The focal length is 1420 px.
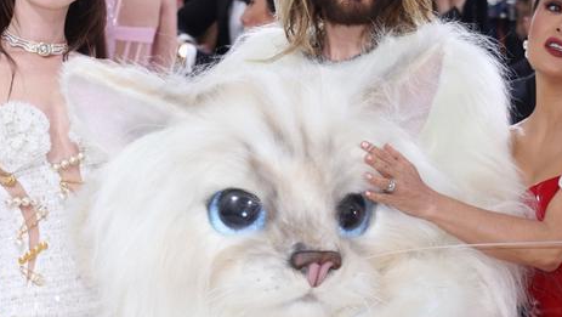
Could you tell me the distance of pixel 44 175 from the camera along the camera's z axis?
268 centimetres

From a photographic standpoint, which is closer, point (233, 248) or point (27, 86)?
point (233, 248)

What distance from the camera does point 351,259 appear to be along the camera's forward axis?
6.84 feet

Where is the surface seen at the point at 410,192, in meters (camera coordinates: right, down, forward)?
(0.19, 0.05, 2.13)

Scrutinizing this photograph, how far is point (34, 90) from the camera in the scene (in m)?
2.74

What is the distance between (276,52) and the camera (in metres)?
2.53

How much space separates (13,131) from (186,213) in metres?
0.67

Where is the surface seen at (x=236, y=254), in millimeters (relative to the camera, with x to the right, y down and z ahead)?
(-65, 139, 2062)

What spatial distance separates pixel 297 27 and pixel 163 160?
739mm

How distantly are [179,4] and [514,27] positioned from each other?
5.45 ft

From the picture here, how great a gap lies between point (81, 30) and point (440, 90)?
97 cm

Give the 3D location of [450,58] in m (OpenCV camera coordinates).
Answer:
(0.27, -0.16, 2.24)

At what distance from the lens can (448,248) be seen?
2.16 metres

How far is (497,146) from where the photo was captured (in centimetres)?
225

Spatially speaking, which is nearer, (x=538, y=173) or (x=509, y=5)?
(x=538, y=173)

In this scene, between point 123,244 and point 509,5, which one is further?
point 509,5

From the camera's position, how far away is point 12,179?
2.68m

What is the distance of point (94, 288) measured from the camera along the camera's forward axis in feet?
7.67

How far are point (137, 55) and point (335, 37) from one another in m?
1.84

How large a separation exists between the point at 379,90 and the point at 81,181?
72 centimetres

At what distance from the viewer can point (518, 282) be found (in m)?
2.31

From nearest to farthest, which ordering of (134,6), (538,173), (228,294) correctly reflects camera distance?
(228,294)
(538,173)
(134,6)

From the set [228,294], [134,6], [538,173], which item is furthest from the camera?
[134,6]
